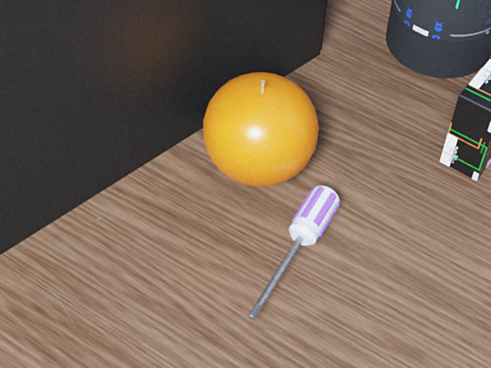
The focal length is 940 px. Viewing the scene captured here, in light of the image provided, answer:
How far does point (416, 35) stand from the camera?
72.8 cm

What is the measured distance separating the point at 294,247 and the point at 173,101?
136 mm

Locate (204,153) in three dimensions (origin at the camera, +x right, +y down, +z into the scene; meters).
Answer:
(-0.030, -0.023, 0.695)

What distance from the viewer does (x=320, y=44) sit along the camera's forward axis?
2.476ft

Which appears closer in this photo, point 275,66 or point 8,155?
point 8,155

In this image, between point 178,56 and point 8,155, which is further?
point 178,56

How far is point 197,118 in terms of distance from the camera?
697 millimetres

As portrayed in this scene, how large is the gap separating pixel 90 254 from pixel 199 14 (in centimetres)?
17.8

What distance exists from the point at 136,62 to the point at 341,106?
7.49 inches

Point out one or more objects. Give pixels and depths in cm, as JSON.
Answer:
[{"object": "screwdriver", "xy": [303, 232], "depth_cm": 62.9}]

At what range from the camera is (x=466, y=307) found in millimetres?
616

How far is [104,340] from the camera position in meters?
0.595

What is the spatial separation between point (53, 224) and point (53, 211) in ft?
0.037

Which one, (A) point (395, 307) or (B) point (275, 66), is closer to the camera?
(A) point (395, 307)

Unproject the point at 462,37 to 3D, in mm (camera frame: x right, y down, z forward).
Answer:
(166, -112, 716)

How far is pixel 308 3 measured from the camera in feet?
2.312

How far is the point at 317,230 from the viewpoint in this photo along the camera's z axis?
2.074 feet

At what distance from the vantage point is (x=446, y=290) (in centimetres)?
62.3
